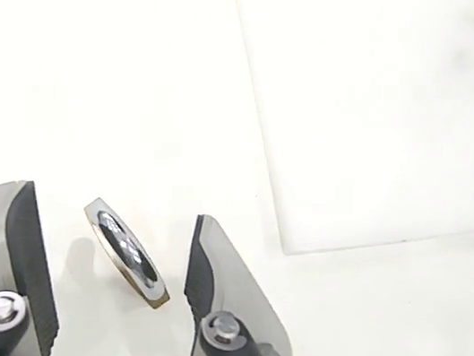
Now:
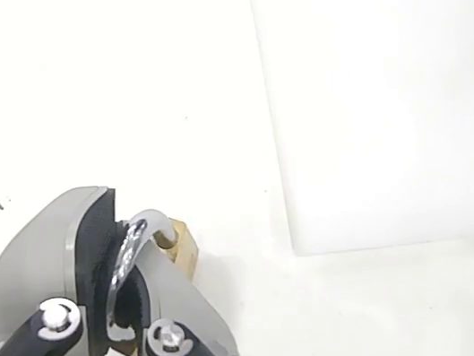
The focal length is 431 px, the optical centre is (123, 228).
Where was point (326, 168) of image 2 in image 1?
[312, 173]
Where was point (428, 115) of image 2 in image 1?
[403, 126]
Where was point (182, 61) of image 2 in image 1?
[180, 76]
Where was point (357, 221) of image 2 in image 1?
[341, 222]
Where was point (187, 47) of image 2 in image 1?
[185, 63]
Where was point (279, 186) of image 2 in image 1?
[269, 189]
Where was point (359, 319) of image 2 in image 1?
[345, 312]
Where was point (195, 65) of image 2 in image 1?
[192, 79]
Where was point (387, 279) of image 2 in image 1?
[369, 275]
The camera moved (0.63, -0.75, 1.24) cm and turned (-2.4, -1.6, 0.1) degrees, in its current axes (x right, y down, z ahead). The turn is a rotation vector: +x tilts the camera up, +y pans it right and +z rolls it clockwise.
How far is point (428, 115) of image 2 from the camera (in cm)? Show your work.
Match in image 1: (403, 126)
Lens distortion: too large to triangulate
Depth ≈ 16.2 cm
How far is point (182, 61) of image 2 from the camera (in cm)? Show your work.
Match in image 1: (180, 76)
Lens distortion: small
With the camera's turn undone = (180, 76) rotated by (2.4, 1.6, -0.1) degrees = (193, 55)
Disparity in x = 193 - 182 = 11 px
Pixels from centre = 193 - 123 = 70 px
Depth = (focal length * move right - pixels from centre * move ahead) / disparity = (431 * 0.63 - 70 * 1.24) / 11 = (271.53 - 86.8) / 11 = 184.73 / 11 = 16.8 cm
